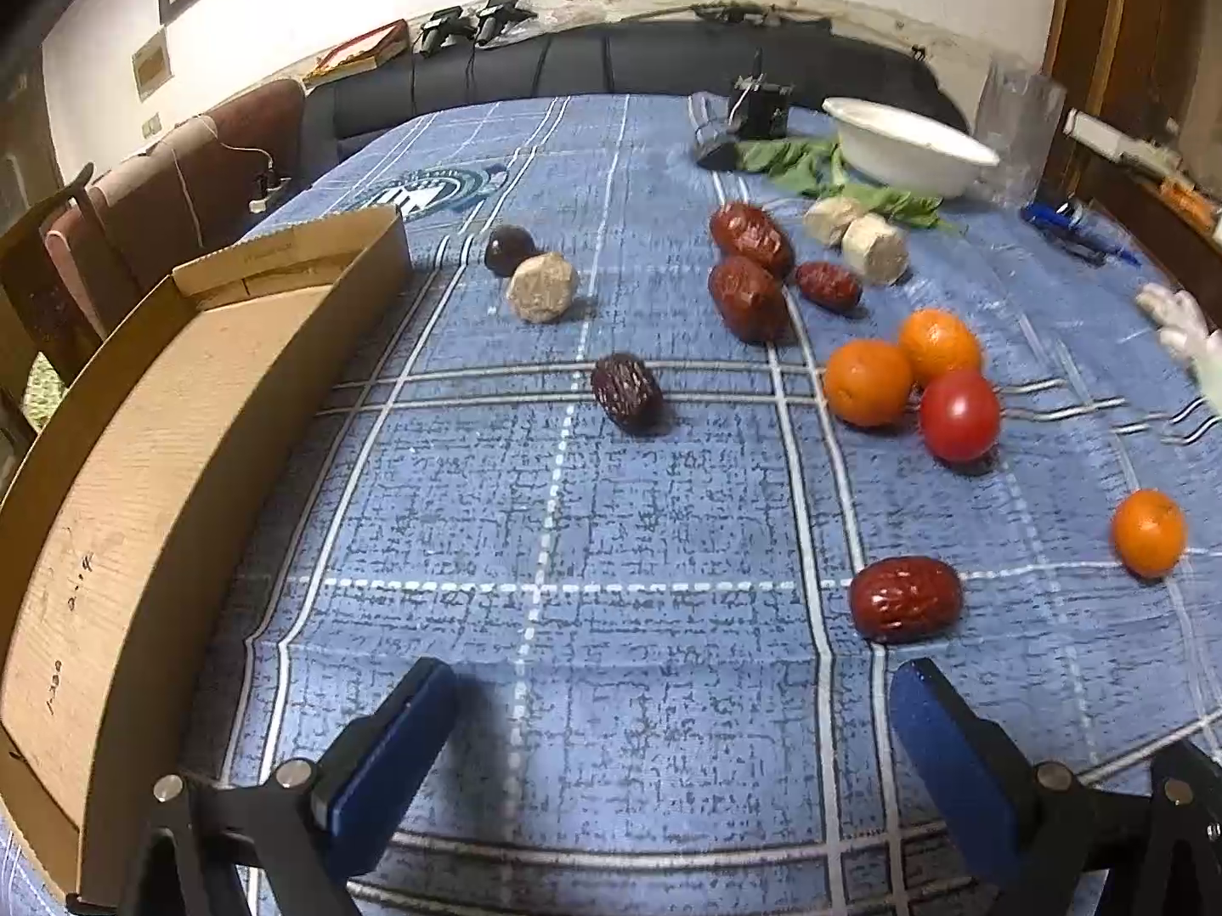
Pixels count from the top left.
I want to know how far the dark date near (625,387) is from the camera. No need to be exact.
From where the picture was taken, the dark date near (625,387) is about 15 cm away.

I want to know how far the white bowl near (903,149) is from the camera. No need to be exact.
From where the picture was taken, the white bowl near (903,149) is about 27 cm away.

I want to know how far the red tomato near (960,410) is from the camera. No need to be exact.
From where the picture was taken, the red tomato near (960,410) is about 14 cm away.

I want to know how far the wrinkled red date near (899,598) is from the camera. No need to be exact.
From where the picture was taken, the wrinkled red date near (899,598) is about 11 cm away.

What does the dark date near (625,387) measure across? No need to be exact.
The dark date near (625,387) is approximately 2 cm in width.

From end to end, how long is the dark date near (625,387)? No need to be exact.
The physical length of the dark date near (625,387) comes to roughly 3 cm.

